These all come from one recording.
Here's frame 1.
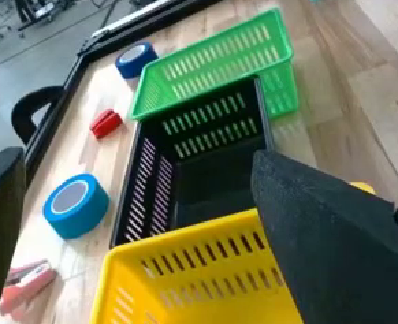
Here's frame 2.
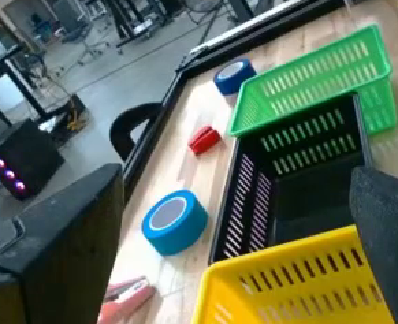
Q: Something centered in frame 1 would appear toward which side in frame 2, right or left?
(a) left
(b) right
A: b
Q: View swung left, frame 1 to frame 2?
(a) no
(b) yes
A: b
